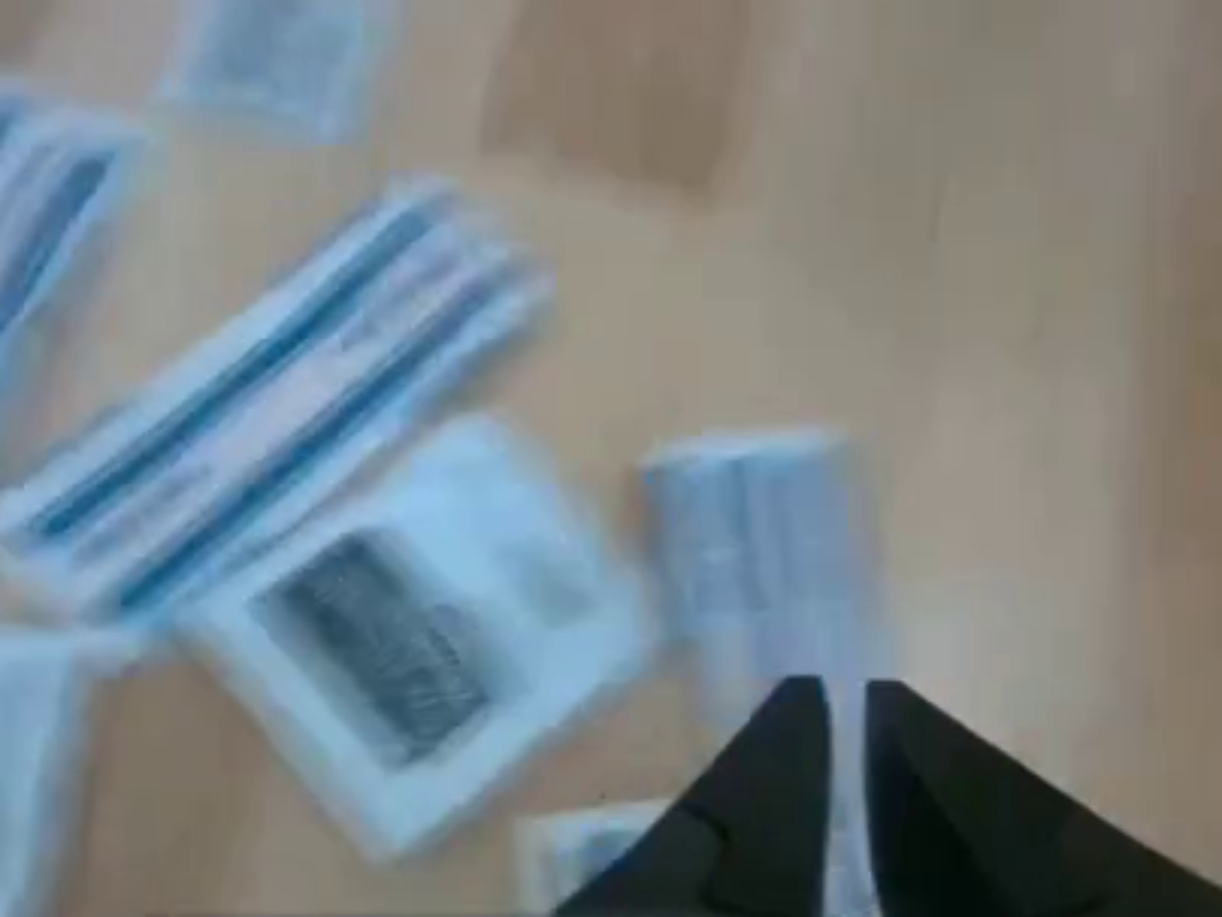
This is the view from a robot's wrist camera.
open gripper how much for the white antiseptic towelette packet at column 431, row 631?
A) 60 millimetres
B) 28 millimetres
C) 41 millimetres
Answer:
A
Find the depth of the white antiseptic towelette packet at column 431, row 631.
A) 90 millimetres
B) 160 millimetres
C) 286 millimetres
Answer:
B
